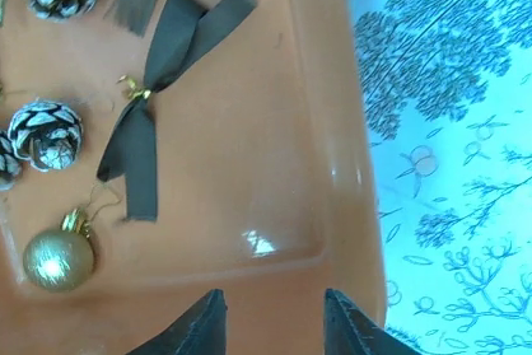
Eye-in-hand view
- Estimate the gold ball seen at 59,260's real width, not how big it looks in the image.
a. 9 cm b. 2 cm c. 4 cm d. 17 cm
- c
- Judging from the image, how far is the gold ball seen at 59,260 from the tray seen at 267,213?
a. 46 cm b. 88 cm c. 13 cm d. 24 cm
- c
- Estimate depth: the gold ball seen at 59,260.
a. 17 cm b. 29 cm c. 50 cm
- b
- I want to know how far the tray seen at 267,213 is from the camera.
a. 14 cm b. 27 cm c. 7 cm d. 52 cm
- b
